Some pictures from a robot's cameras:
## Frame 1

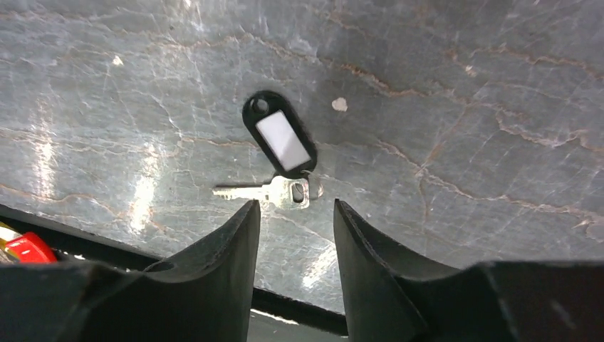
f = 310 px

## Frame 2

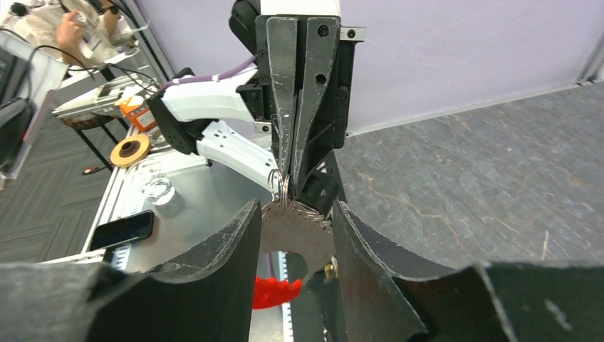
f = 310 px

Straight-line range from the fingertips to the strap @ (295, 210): 4.3 centimeters.
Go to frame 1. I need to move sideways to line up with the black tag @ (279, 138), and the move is 0.8 centimeters left.
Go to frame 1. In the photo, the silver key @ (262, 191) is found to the left of the gripper.
